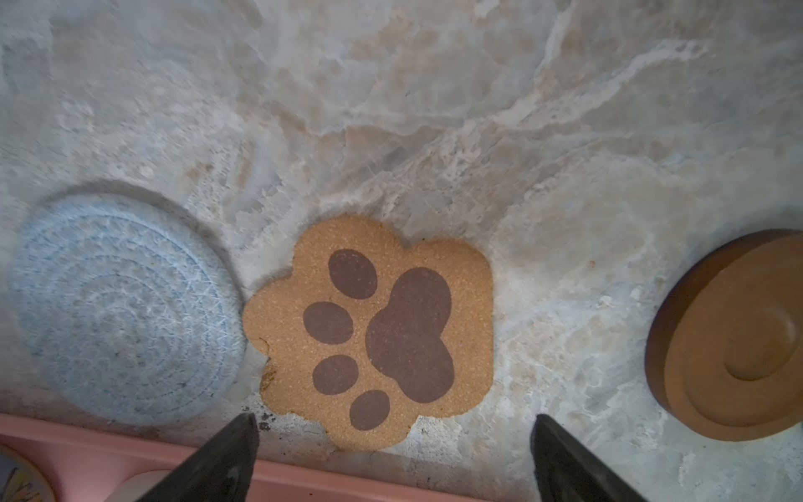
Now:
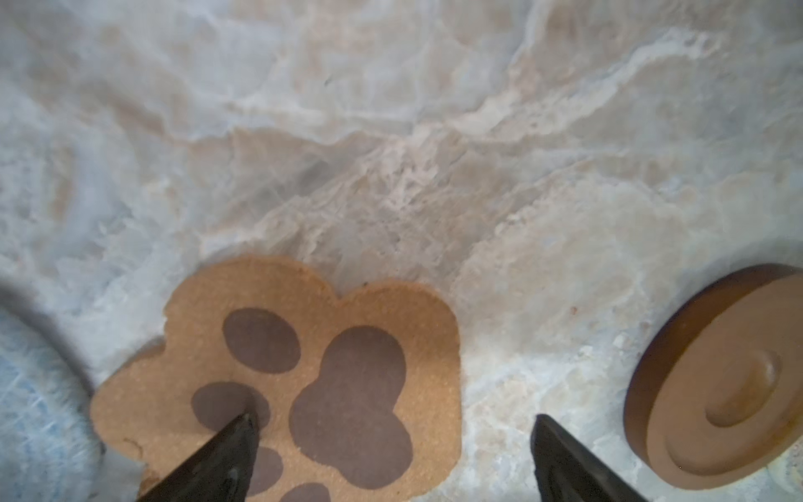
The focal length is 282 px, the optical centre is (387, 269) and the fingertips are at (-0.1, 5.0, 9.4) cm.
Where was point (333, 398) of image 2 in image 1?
[397, 322]
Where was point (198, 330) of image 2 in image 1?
[313, 263]
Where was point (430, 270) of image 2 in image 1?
[474, 226]
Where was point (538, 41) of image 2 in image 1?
[555, 57]
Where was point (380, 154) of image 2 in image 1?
[440, 141]
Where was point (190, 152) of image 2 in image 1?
[319, 143]
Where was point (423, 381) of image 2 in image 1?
[464, 315]
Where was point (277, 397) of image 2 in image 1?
[359, 317]
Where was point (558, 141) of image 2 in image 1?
[573, 127]
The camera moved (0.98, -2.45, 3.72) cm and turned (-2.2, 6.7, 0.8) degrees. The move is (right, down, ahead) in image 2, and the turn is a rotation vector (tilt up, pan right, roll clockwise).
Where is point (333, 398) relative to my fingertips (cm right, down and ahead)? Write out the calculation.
Match in image 1: (397, 322)
Lens distortion: small
Corrected for the turn = (397, 322) rotated by (2.2, -6.7, -0.8) degrees = (365, 311)
Parallax in y = 311 - 398 = -87 px
Pixels from centre = 311 - 269 = 42 px
Depth = (focal length * move down - pixels from centre * move ahead) / parallax = (282 * (-2.45) - 42 * 3.72) / (-87) = (-690.9 - 156.24) / (-87) = -847.14 / (-87) = 9.7 cm
Right of the camera ≈ -1.8 cm
Down from the camera ≈ 4.1 cm
From the fingertips = (right, down, depth) - fingertips = (-1.8, 4.1, 9.7) - (-0.1, 5.0, 9.4) = (-1.7, -0.9, 0.3) cm
Between the fingers? maybe
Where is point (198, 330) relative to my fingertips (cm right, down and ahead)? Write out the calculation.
Match in image 1: (313, 263)
Lens distortion: small
Corrected for the turn = (313, 263) rotated by (2.2, -6.7, -0.8) degrees = (276, 253)
Parallax in x = 276 - 198 = 78 px
Pixels from centre = 276 - 387 = -111 px
Depth = (focal length * move right - pixels from centre * move ahead) / parallax = (282 * 0.98 - (-111) * 3.72) / 78 = (276.36 - (-412.92)) / 78 = 689.28 / 78 = 8.8 cm
Right of the camera ≈ -5.9 cm
Down from the camera ≈ 1.7 cm
From the fingertips = (right, down, depth) - fingertips = (-5.9, 1.7, 8.8) - (-0.1, 5.0, 9.4) = (-5.8, -3.3, -0.6) cm
Between the fingers? no
